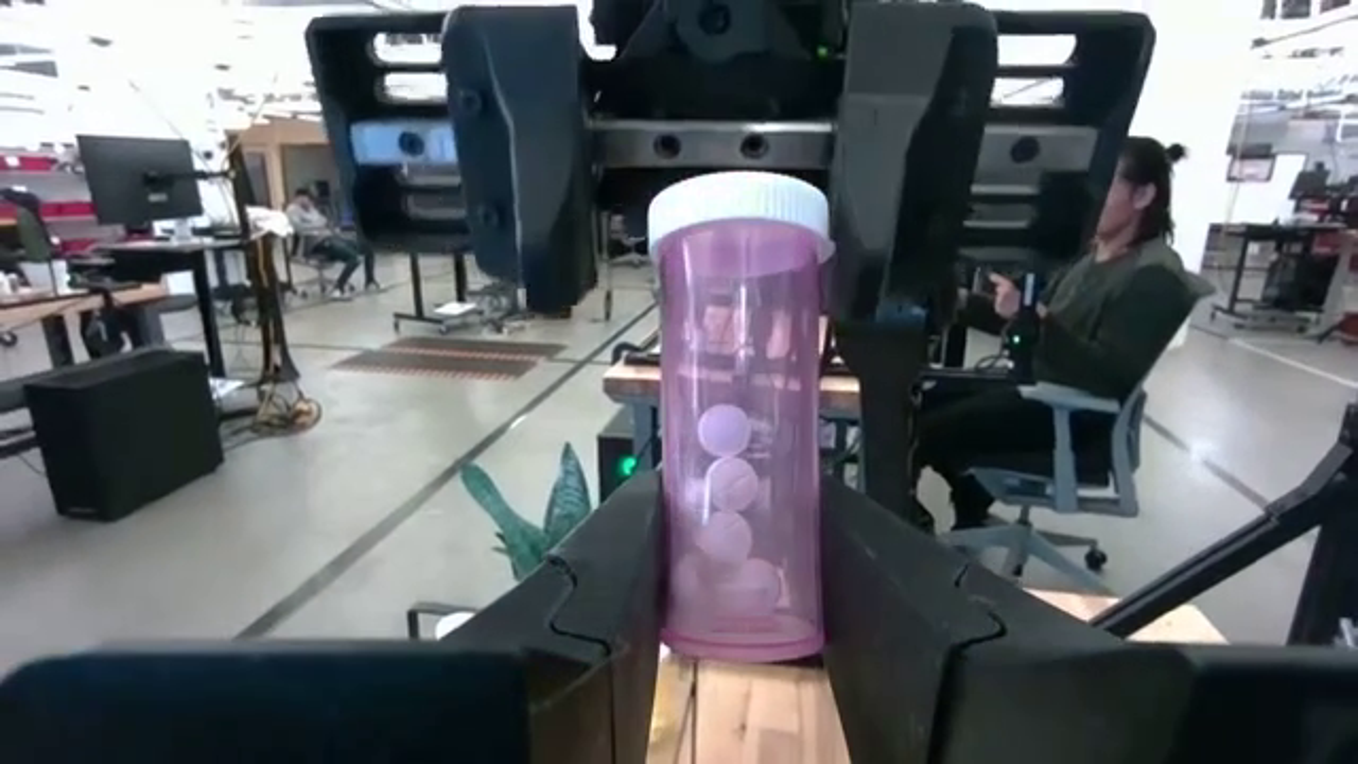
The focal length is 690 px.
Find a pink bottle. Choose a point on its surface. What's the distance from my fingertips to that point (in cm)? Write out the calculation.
Where the fingertips would meet: pixel (746, 507), depth ≈ 11.0 cm
Pink bottle: pixel (737, 223), depth ≈ 9.7 cm
Forward = object depth − fingertip depth = 9.7 − 11.0 = -1.3 cm
Right of the fingertips ≈ -0.2 cm
Down from the fingertips ≈ -4.2 cm
Straight-line distance = √(forward² + right² + down²) = √((-1.3)² + (-0.2)² + (-4.2)²) = 4.4 cm
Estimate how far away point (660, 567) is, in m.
0.09
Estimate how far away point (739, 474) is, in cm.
9.2
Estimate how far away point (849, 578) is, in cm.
8.3
